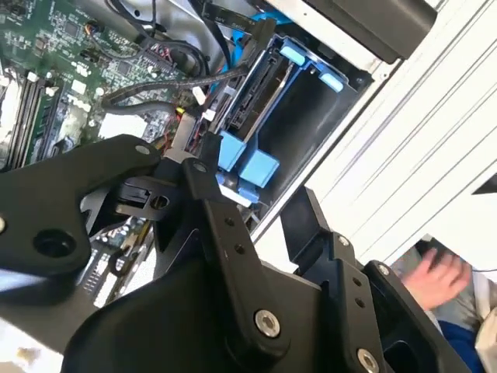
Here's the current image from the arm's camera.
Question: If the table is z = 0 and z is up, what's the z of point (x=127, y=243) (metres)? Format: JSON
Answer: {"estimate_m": 0.037}

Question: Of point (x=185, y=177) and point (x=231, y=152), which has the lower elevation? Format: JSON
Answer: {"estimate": "point (x=231, y=152)"}

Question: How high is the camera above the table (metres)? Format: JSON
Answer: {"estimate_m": 0.359}

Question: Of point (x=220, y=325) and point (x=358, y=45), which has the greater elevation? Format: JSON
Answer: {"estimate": "point (x=220, y=325)"}

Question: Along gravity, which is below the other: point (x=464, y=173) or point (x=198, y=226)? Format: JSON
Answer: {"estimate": "point (x=464, y=173)"}

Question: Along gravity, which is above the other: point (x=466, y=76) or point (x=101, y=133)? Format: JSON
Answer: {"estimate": "point (x=101, y=133)"}

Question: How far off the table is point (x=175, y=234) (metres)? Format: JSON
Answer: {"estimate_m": 0.282}

